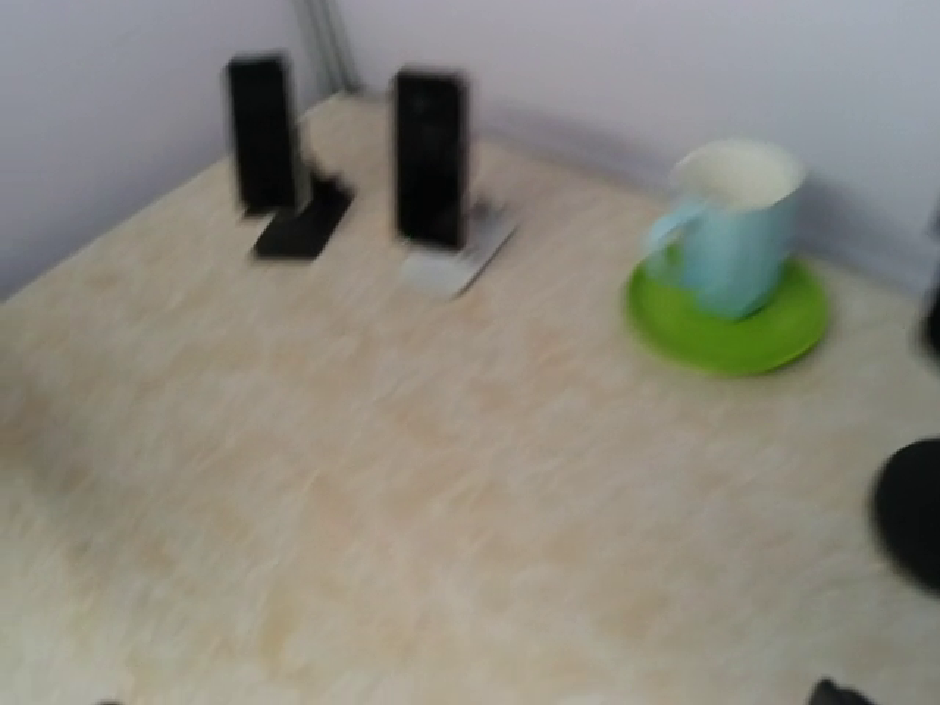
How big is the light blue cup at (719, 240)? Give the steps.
Physical size ≈ 12.3 cm
Opposite edges: (697, 302), (756, 142)
Apparent size = √((756 - 697)² + (302 - 142)²) = 171 px
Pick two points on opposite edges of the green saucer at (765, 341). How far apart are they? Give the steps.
Physical size ≈ 14.6 cm
Opposite edges: (629, 322), (829, 316)
Apparent size = √((829 - 629)² + (322 - 316)²) = 200 px
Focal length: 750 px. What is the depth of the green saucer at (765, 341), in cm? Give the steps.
Distance = focal length × physical size / apparent size = 750 × 14.6 / 200 = 54.8 cm
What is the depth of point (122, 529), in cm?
49.9
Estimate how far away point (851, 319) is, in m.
0.527
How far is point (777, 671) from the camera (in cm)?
36.0
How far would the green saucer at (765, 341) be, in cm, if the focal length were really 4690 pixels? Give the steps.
Distance = focal length × physical size / apparent size = 4690 × 14.6 / 200 = 342.4 cm
